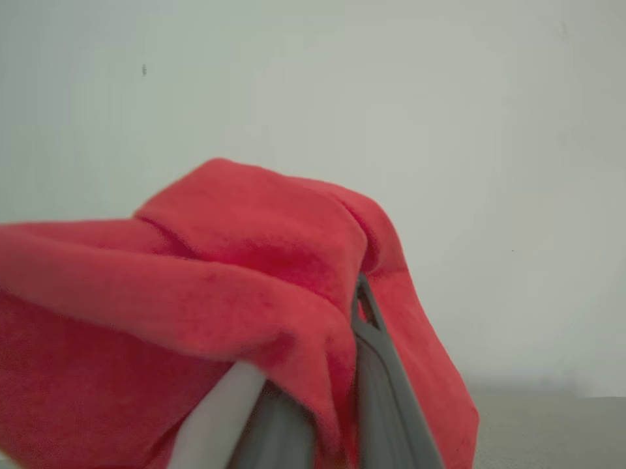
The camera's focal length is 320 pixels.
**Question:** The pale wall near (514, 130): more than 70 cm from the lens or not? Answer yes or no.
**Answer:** no

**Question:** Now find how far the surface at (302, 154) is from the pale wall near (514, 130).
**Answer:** about 27 cm

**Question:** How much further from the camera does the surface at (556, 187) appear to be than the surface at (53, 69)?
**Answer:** about 13 cm

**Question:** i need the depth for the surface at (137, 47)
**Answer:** about 30 cm

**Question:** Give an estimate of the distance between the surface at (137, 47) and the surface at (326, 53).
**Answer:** about 17 cm

